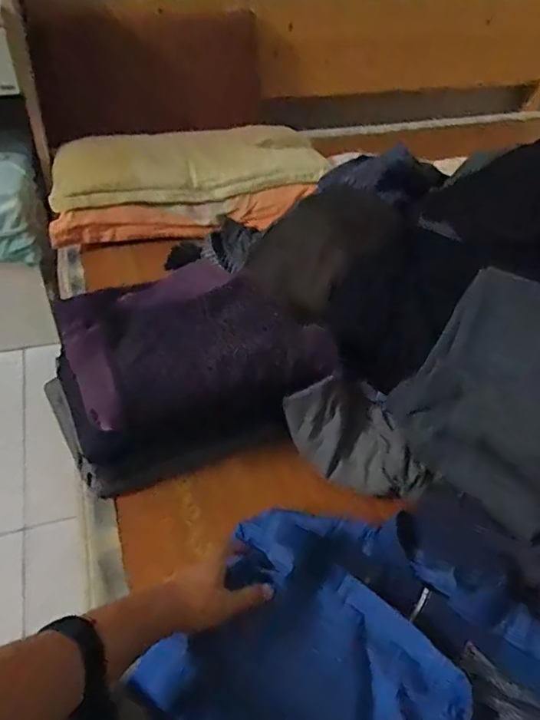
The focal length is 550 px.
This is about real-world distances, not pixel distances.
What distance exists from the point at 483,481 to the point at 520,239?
43.2cm

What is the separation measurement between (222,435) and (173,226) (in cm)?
68.6

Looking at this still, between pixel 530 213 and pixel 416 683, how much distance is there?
73.8cm

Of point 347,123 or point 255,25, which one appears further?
point 347,123

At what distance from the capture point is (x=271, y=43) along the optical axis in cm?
169.1

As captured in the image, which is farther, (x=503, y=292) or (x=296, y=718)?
(x=503, y=292)

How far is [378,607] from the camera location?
2.107ft

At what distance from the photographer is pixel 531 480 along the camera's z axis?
685 mm

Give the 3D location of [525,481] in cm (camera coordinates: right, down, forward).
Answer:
(32.2, 15.3, 68.9)

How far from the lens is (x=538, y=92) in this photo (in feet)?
6.904

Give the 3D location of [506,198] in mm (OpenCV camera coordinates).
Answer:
(414, -282, 957)

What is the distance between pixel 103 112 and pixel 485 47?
1.370 metres

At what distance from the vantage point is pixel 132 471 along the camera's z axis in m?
0.782

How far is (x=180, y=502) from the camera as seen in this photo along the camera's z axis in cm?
81.2

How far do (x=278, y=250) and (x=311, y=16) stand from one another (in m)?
1.059

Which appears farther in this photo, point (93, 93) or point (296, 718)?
point (93, 93)

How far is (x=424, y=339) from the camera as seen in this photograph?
916mm

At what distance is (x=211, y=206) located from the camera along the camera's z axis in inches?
53.67

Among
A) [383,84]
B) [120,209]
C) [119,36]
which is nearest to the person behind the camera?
[120,209]

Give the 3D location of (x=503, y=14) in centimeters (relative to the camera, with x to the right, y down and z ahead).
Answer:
(80.8, -119.5, 189.4)

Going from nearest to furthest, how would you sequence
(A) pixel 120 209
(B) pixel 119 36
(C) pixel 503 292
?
(C) pixel 503 292 < (A) pixel 120 209 < (B) pixel 119 36

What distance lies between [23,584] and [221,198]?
0.965 m

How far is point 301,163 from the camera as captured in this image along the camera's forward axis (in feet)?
4.739
